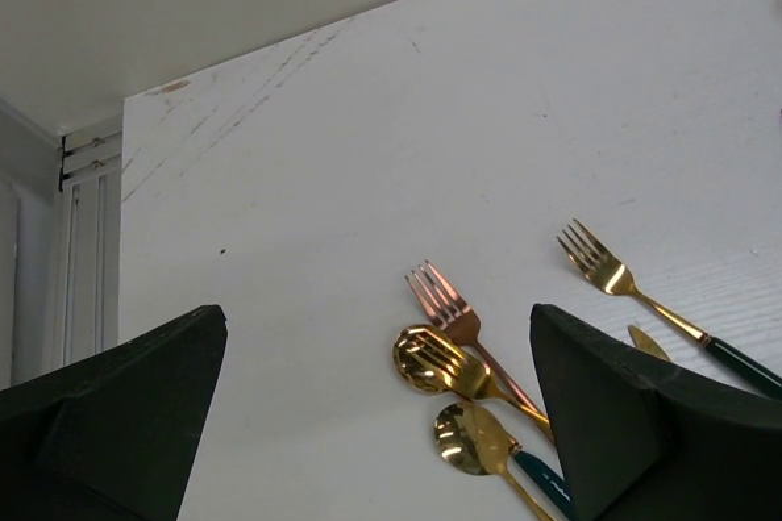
If I'm looking into the lens and want the gold knife at (636,332) moved next to the gold spoon at (432,363), do I move it to my right or left?
right
If a vertical crop line were drawn between the gold spoon at (432,363) and the gold knife at (636,332), which side, left or right, should you keep to retain the gold spoon at (432,363)?
left
Would tapping the gold fork at (607,272) from the left move it closer to the middle of the image?
no
Which direction, right or left, do you sweep the gold fork at (607,272) to get it farther from the gripper, as the camera sees it?
right
